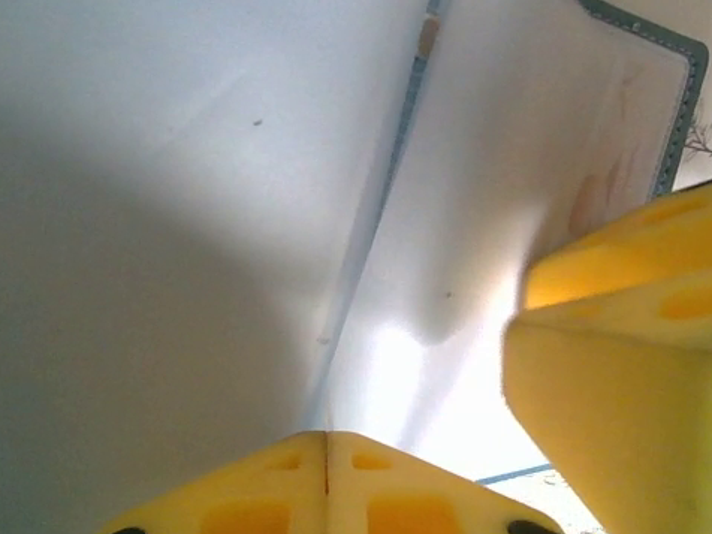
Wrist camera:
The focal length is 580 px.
- Let me know the depth of point (433, 461).
- The depth of point (433, 461) is 130 millimeters.
- Tell me if point (507, 48) is nearer to the camera than 60 millimeters.
- no
- Measure how far point (537, 175) and point (205, 47) are from each other.
- Measured in 3D, the distance from point (537, 175) to point (205, 47) is 72 millimeters.
- How much distance separates the camera from point (205, 47)?
- In this image, the depth of point (205, 47) is roughly 76 millimeters.
- From where this photo was taken, how far away is point (537, 175)?
- In camera coordinates, point (537, 175) has a depth of 120 millimeters.
- If I drew a straight line from point (322, 175) to point (433, 461), how long would it be?
- The 3D distance between point (322, 175) and point (433, 461) comes to 72 millimeters.
- Which is the far one, point (394, 527) or point (249, 433)?
- Of the pair point (394, 527) and point (249, 433), the one farther out is point (249, 433).
- Depth to point (322, 175), please.
- Measured from the camera, point (322, 175) is 92 millimeters away.
